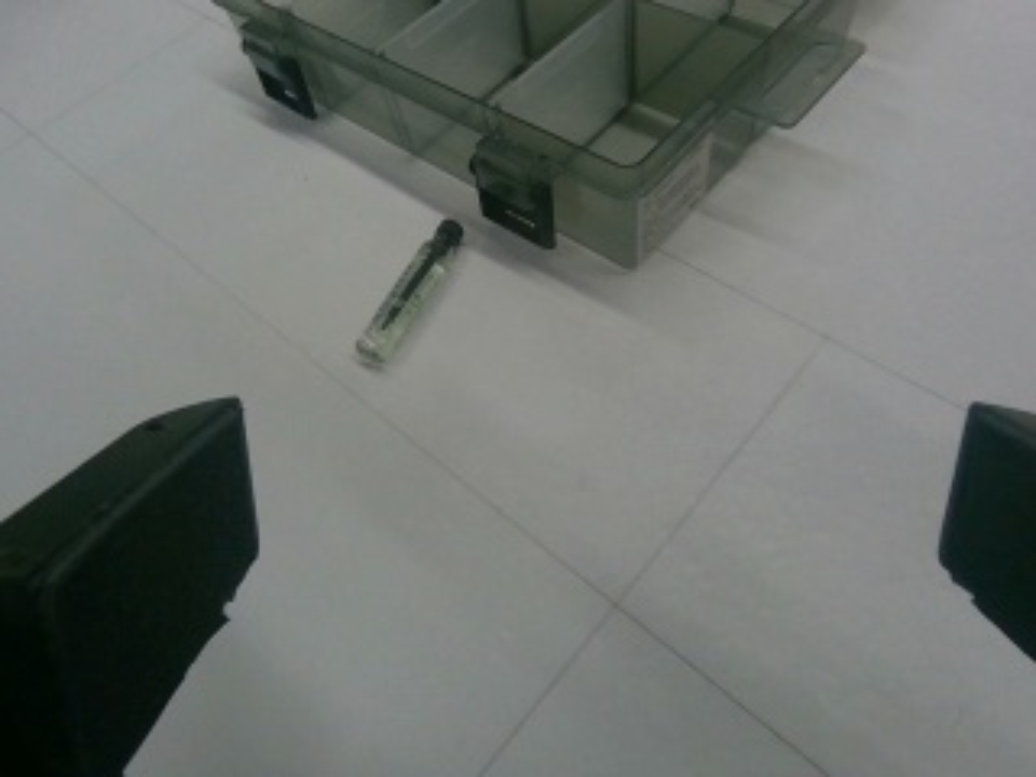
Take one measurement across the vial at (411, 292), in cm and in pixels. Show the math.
True size ≈ 5.2 cm
Endpoints: (366, 362), (457, 224)
Size in the image = sqrt((457 - 366)^2 + (362 - 224)^2) = 165 px
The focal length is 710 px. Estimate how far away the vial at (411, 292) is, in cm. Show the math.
Distance from the camera = focal length * true size / size in the image = 710 * 5.2 / 165 = 22.4 cm
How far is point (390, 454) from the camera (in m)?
0.190
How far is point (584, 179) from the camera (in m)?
0.185
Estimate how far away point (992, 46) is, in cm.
24.2
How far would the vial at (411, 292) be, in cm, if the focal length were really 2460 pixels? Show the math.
Distance from the camera = focal length * true size / size in the image = 2460 * 5.2 / 165 = 77.5 cm
